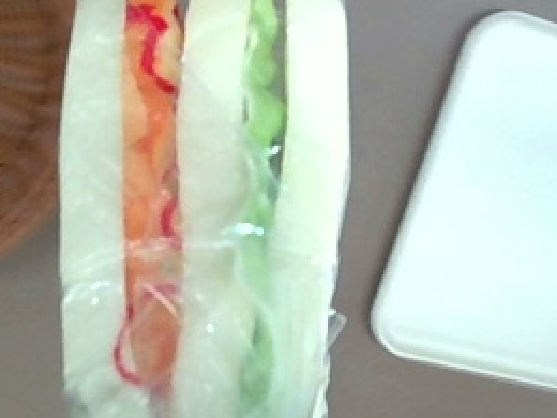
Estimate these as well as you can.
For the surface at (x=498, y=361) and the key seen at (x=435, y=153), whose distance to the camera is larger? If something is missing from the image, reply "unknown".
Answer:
unknown
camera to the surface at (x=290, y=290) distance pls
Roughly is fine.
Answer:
Around 12 cm.
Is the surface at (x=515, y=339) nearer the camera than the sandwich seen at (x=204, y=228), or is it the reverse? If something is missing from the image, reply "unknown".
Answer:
The sandwich seen at (x=204, y=228).
